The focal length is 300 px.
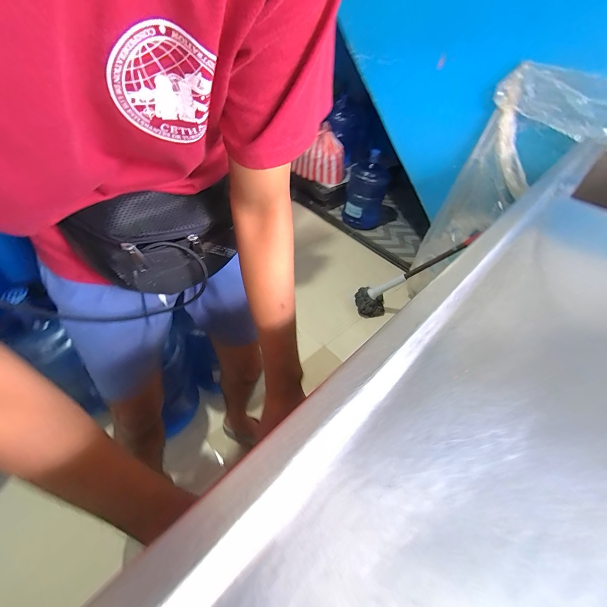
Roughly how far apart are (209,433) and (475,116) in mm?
1551

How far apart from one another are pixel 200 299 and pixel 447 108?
1.373 meters

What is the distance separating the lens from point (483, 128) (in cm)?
115.5

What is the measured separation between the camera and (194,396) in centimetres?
105.7

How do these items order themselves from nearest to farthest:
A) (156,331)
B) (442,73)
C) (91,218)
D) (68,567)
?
(91,218) → (156,331) → (68,567) → (442,73)

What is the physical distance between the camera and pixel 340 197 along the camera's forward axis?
206.5cm

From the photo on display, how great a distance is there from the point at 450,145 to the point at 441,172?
11.2 cm

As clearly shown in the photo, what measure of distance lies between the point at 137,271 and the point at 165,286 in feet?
0.207

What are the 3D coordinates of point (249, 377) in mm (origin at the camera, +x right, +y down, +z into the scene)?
(-123, 170, 690)

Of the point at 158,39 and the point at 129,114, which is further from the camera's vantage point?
the point at 129,114

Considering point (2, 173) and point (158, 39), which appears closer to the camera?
point (158, 39)

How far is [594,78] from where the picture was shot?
86.7 centimetres

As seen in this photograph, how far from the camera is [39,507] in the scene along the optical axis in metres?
0.889

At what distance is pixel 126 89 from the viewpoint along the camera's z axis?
0.645 ft

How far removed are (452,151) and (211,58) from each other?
1.418 meters

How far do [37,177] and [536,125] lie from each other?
1.401 metres

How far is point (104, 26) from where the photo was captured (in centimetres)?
16.4

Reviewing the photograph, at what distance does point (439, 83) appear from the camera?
129.2 cm

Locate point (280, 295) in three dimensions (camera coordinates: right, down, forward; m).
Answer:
(-0.028, -0.010, 0.366)

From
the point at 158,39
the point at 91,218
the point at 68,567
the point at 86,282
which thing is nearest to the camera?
the point at 158,39

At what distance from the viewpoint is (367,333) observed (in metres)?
1.490

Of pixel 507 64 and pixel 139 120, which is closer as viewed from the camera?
pixel 139 120

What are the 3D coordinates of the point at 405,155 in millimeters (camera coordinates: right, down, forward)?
(508, -733, 1489)
